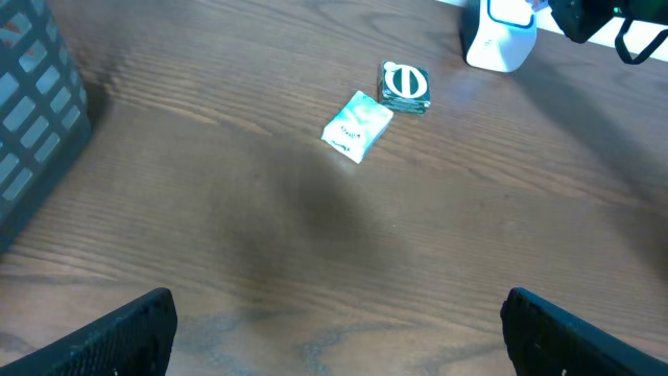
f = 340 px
**Question:** how far between the point at column 566, row 73 and the point at column 184, row 357
Options: 1092 mm | 655 mm
**Answer:** 655 mm

**Question:** If you stretched a string from the point at column 409, row 20 straight to the point at column 190, row 20, how long would it be?
Options: 217 mm | 323 mm
**Answer:** 323 mm

**Question:** In this picture, how far from the camera is the point at column 566, row 73?
Options: 1134 mm | 2348 mm | 4861 mm | 548 mm
**Answer:** 548 mm

**Question:** Along the viewing direction, how far away is the point at column 184, row 357?
Options: 549 mm | 1102 mm | 273 mm
**Answer:** 273 mm

**Question:** Need depth of the point at column 190, row 20 from the camera.
Options: 443 mm | 234 mm
**Answer:** 443 mm

